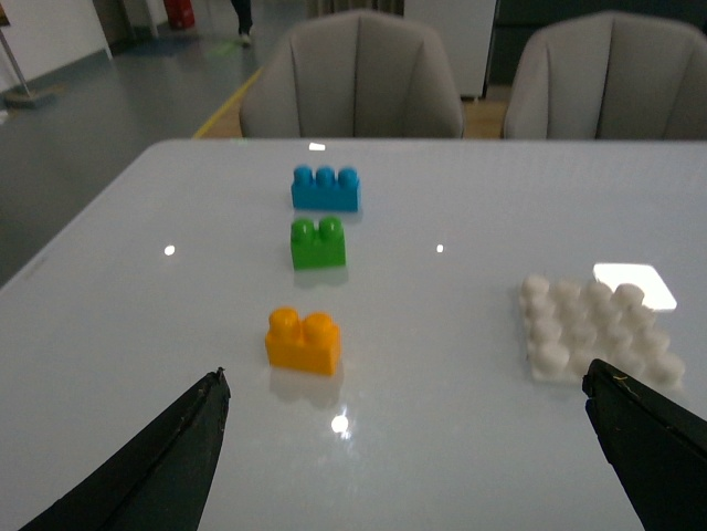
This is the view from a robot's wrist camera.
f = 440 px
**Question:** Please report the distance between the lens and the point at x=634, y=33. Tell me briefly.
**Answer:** The camera is separated from the point at x=634, y=33 by 92.2 centimeters.

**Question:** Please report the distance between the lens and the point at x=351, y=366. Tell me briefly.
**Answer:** The camera is separated from the point at x=351, y=366 by 42.5 centimeters.

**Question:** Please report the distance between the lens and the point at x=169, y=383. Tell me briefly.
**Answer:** The camera is separated from the point at x=169, y=383 by 41.6 centimeters.

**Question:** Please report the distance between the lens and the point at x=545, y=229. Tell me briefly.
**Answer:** The camera is separated from the point at x=545, y=229 by 60.1 centimeters.

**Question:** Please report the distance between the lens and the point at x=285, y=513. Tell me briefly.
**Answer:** The camera is separated from the point at x=285, y=513 by 32.1 centimeters.

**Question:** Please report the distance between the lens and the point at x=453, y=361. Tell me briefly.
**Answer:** The camera is separated from the point at x=453, y=361 by 42.6 centimeters.

